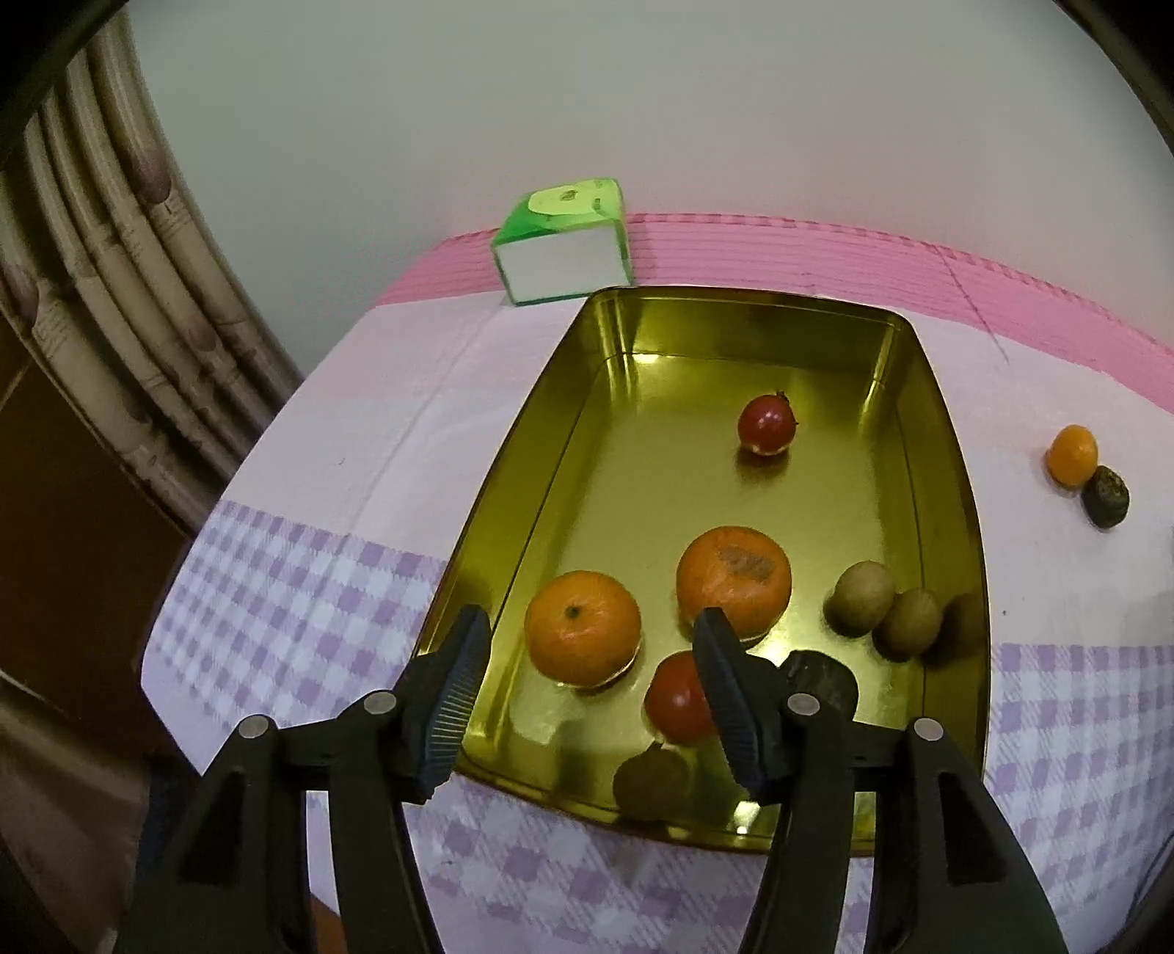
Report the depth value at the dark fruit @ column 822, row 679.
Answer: 12.3 centimeters
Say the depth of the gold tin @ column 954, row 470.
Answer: 13.0 centimeters
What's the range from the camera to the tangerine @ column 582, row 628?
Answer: 14.1 centimeters
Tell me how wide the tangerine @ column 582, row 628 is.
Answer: 4.0 centimeters
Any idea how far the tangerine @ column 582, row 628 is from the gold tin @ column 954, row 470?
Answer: 15.0 centimeters
